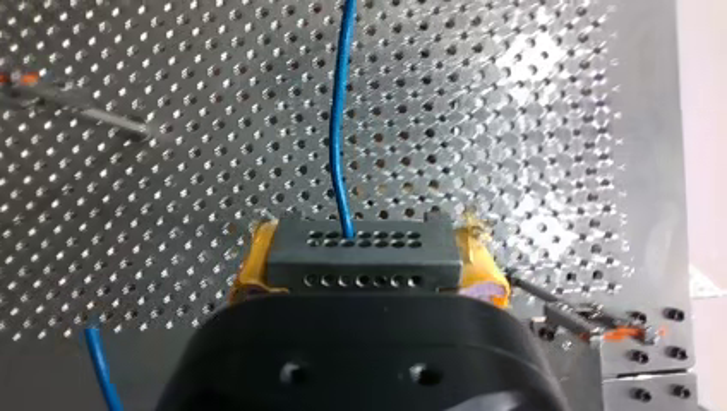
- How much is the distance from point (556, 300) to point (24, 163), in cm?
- ~39.7 centimeters
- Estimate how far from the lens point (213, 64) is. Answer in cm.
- ~39.3 centimeters
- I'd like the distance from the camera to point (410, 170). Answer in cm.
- ~39.5 centimeters
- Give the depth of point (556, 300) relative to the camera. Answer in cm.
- ~31.5 centimeters
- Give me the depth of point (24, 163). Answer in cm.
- ~39.6 centimeters
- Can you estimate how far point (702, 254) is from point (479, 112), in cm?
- ~21.0 centimeters
